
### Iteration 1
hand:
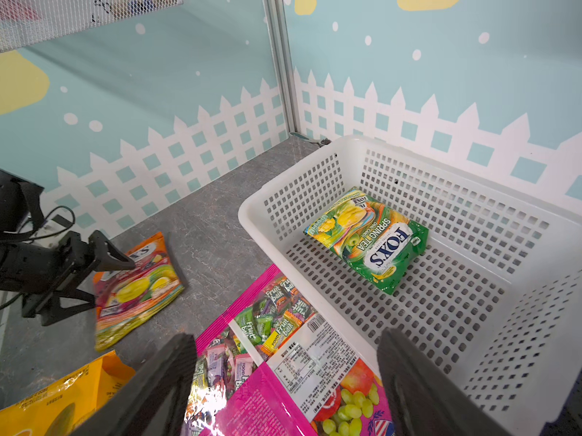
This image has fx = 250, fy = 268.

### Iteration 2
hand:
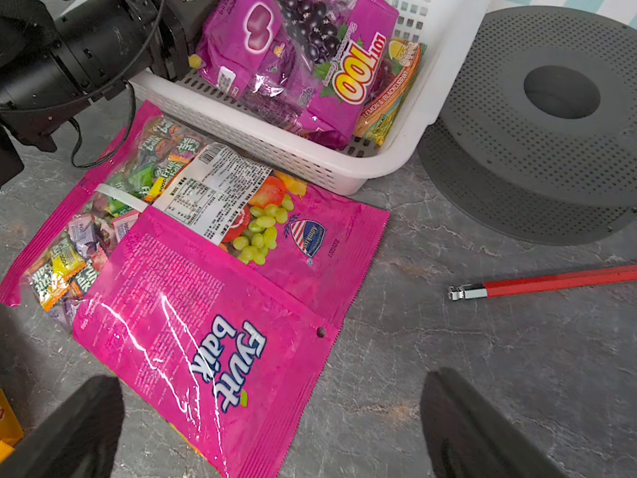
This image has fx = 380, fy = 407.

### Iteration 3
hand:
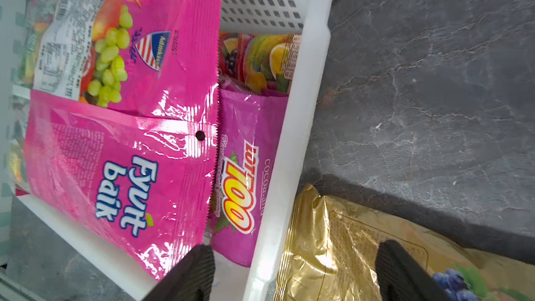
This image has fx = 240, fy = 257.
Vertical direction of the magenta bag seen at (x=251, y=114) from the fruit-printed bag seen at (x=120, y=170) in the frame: up
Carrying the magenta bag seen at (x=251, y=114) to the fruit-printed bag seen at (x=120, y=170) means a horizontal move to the left in the frame.
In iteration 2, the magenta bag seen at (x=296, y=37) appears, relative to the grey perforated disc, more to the left.
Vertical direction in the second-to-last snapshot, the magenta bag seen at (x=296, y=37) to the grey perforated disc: down.
